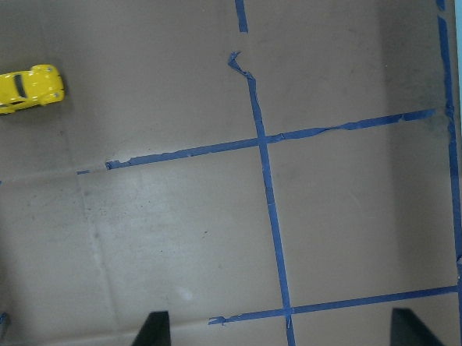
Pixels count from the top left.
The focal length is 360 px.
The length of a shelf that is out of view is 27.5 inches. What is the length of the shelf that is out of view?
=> The length of the shelf is 27.5 inches.
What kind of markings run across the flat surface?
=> Blue lines run across the surface and intersect to form a grid-like pattern.
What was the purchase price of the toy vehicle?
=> The purchase price of the toy vehicle cannot be determined from the photo.
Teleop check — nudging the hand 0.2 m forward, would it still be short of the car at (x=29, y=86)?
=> yes
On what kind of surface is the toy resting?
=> A flat, greyish-beige surface.
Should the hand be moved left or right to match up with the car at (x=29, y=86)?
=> left
